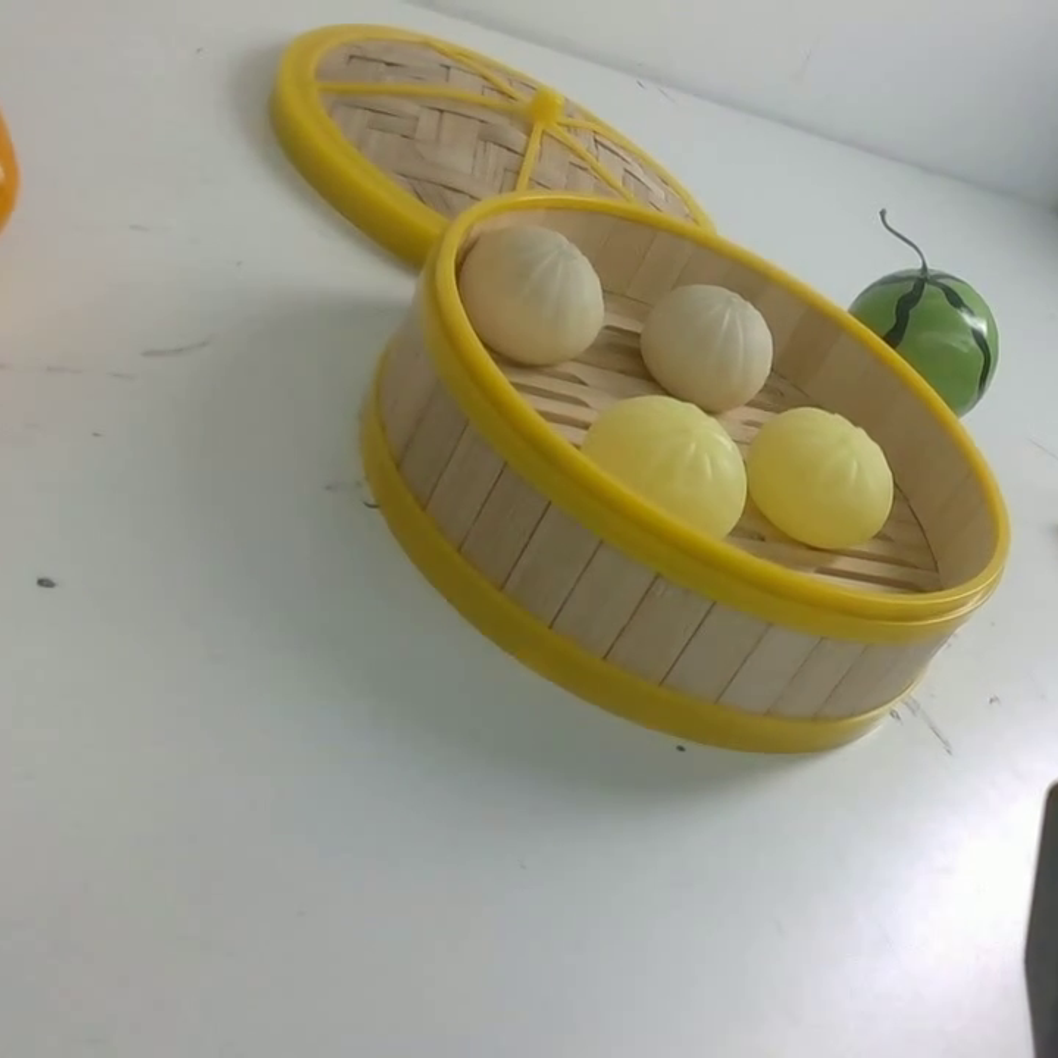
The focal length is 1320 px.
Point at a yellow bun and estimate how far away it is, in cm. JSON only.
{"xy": [657, 443], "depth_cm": 39.5}
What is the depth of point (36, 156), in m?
0.46
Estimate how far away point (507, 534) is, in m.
0.38
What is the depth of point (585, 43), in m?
0.83
